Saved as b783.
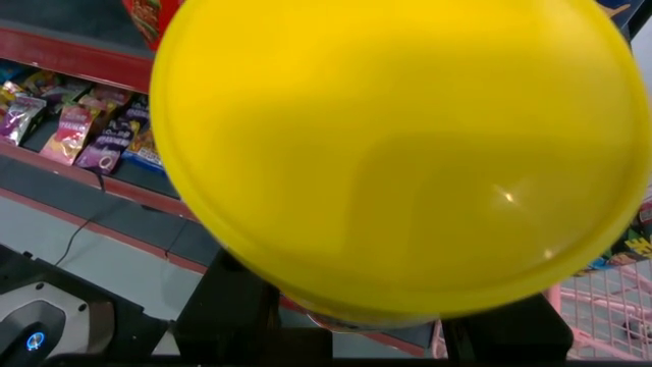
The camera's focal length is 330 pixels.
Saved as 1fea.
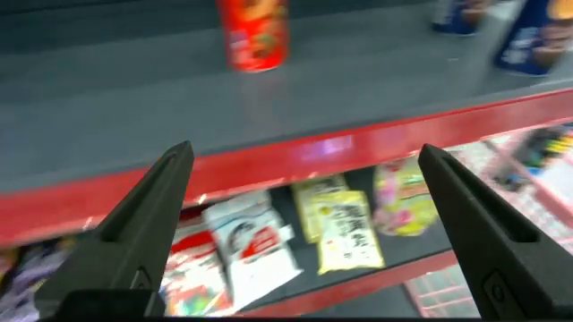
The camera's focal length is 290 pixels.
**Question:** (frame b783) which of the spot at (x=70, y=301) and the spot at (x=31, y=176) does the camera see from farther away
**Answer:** spot at (x=31, y=176)

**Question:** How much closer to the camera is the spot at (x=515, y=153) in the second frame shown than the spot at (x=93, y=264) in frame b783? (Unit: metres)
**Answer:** 0.62

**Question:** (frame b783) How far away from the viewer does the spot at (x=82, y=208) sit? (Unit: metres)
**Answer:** 1.24

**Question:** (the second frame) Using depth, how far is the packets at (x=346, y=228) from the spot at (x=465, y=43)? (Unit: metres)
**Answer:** 0.41

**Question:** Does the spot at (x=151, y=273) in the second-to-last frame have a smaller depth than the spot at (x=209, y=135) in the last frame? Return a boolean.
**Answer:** False

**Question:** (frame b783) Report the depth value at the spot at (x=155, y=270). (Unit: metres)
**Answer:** 1.19

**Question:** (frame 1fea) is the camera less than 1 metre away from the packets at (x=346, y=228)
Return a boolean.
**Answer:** True

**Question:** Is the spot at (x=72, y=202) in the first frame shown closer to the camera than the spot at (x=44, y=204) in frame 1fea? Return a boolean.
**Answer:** False

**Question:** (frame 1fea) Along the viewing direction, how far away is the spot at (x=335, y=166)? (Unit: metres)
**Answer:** 0.29

